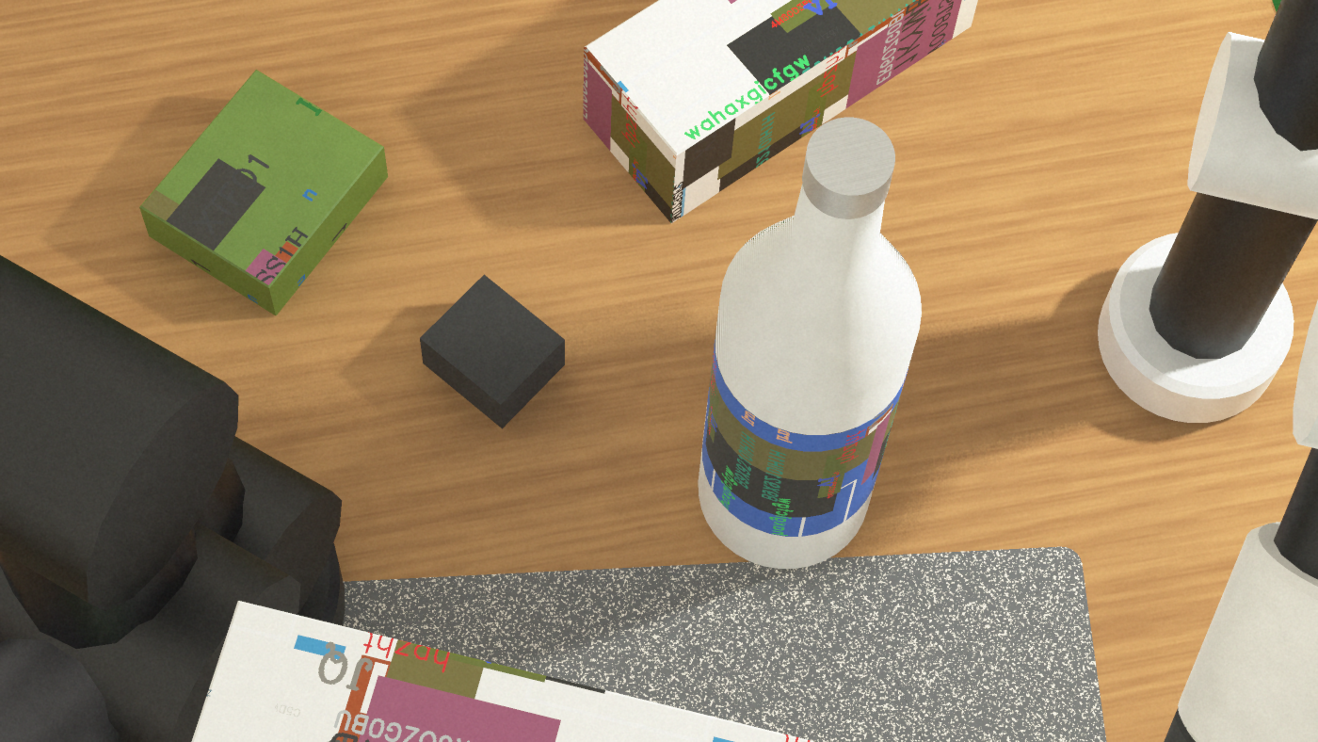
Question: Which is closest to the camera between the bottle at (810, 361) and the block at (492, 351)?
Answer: bottle

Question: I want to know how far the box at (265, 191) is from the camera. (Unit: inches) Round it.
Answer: 46

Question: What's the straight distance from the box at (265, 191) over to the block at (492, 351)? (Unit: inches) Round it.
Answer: 5

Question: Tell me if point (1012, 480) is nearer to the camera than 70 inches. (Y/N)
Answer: Y.

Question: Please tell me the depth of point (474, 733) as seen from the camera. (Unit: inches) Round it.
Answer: 31

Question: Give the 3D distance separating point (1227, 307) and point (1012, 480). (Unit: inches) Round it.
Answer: 5

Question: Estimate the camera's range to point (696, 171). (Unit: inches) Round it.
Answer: 46

